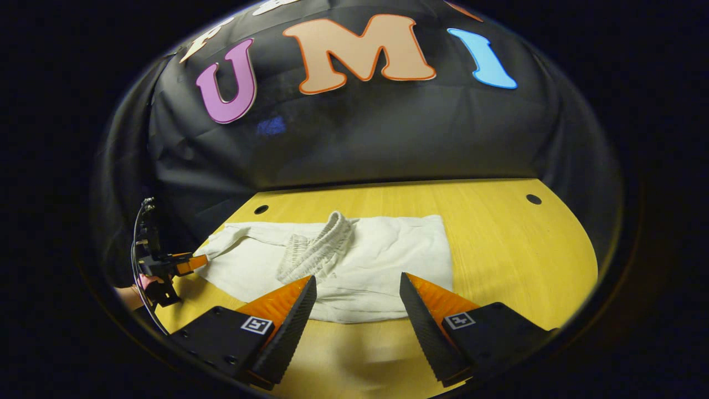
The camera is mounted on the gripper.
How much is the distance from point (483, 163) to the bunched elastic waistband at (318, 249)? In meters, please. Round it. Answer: 0.52 meters.
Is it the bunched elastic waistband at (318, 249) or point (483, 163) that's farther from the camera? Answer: Point (483, 163).
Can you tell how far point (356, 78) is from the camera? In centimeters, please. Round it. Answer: 29 centimeters.
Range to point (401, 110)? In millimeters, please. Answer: 338 millimeters.
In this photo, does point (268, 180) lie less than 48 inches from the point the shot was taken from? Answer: Yes.
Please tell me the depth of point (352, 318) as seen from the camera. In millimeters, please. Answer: 193 millimeters.
